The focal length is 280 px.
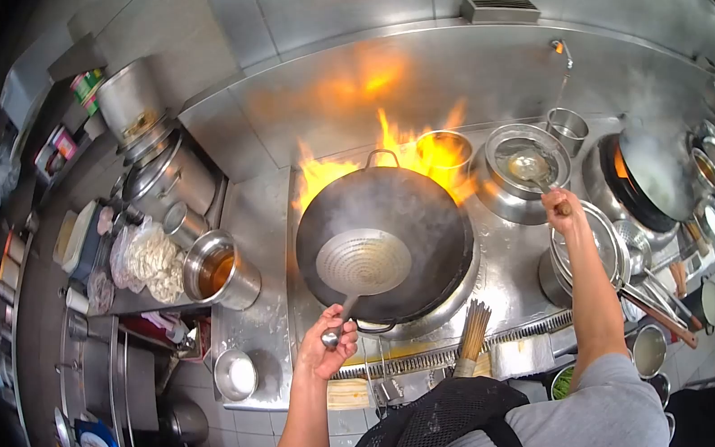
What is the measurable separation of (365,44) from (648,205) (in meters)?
1.155

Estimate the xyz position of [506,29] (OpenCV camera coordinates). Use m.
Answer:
(0.483, -0.683, 0.679)

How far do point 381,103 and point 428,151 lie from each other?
1.390 feet

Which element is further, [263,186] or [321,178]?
[263,186]

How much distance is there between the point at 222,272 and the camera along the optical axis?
83.3 centimetres

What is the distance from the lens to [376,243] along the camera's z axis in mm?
776

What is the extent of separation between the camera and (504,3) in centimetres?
57.6

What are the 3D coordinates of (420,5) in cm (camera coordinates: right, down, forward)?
(17.9, -73.1, 69.9)

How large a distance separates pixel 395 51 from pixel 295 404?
3.477 feet

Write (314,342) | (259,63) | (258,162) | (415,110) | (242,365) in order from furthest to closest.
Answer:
(258,162) → (415,110) → (259,63) → (242,365) → (314,342)

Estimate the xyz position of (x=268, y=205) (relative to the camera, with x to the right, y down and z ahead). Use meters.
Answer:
(-0.358, -0.072, 1.075)

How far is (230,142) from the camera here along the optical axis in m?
1.114

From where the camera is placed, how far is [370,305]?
59.8cm

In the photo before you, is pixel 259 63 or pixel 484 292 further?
pixel 259 63

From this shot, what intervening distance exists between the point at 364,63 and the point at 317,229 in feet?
2.066

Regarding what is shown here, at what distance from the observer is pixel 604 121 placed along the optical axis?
0.909 metres

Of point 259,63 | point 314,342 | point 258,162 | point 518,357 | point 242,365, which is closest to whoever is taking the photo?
point 314,342

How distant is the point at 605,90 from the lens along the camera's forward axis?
0.780m

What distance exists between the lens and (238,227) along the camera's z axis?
1.092 meters

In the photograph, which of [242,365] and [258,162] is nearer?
[242,365]

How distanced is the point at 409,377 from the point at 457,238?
39.2 cm

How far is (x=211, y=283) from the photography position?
32.03 inches

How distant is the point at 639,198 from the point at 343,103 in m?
1.161
